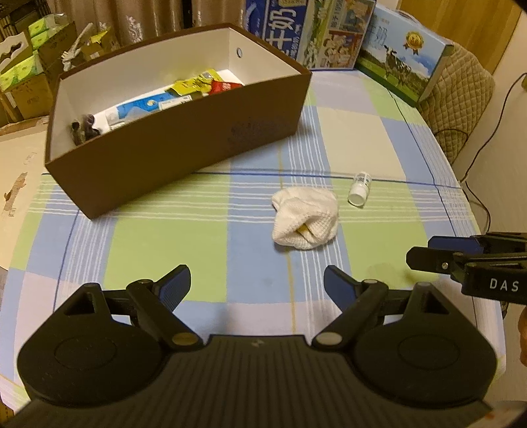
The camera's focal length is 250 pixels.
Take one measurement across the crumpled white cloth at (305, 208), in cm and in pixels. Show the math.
Actual size ≈ 7.9 cm
Edges: (305, 186), (305, 250)
Size in pixels = 250 − 186 = 64 px
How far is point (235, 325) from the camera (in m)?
0.233
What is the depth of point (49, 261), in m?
0.236
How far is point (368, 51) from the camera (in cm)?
49.3
